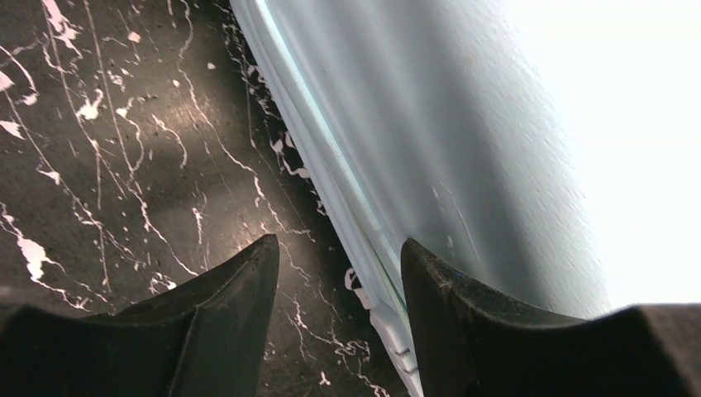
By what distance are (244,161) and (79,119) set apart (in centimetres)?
10.6

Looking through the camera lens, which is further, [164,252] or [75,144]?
[164,252]

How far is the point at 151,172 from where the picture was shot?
246mm

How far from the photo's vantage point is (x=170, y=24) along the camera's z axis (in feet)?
0.78

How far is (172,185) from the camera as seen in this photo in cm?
25.3

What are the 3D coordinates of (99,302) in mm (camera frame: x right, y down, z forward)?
(-169, 69, 244)

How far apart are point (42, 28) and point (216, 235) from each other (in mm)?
164

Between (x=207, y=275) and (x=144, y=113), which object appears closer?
(x=207, y=275)

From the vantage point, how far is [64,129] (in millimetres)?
222

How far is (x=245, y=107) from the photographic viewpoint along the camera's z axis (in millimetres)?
266

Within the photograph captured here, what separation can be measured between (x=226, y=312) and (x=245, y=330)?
19mm

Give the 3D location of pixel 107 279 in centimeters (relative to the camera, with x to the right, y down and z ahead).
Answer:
(-16.4, 5.4, 24.4)

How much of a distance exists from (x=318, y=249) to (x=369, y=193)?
5.68 inches

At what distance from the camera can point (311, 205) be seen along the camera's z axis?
0.30 m

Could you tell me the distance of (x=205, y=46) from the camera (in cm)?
24.9

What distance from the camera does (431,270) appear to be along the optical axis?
10.5cm

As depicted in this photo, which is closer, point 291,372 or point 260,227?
point 260,227
